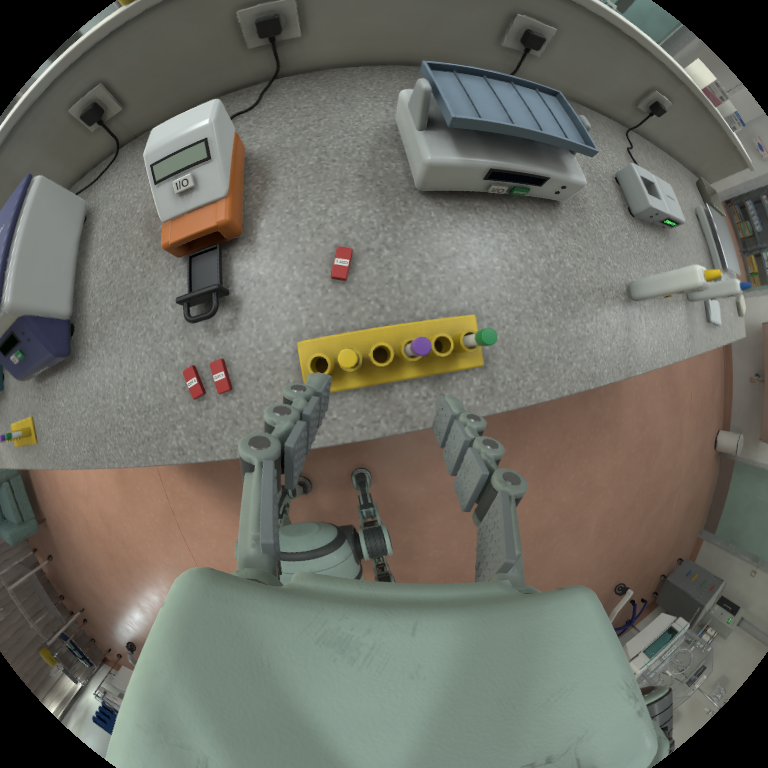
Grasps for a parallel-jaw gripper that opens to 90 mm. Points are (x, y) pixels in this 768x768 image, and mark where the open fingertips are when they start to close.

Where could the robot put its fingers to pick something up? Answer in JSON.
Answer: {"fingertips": [[324, 262], [360, 268]]}

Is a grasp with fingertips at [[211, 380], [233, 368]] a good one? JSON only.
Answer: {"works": true}

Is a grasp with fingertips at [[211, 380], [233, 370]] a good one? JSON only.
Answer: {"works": true}

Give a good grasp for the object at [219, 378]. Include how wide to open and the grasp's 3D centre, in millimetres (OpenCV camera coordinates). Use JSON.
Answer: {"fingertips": [[209, 381], [236, 370]], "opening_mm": 40, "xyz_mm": [-185, -9, 288]}

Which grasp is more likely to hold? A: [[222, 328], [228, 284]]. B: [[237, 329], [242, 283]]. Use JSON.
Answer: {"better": "A", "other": "slips"}

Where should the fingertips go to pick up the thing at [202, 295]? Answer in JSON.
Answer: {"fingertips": [[181, 315], [242, 299]]}

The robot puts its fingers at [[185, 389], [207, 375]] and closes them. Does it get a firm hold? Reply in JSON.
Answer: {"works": true}

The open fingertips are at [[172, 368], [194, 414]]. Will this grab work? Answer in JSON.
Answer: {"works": false, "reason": "misses"}

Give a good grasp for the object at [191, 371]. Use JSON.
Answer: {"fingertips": [[184, 389], [207, 374]]}

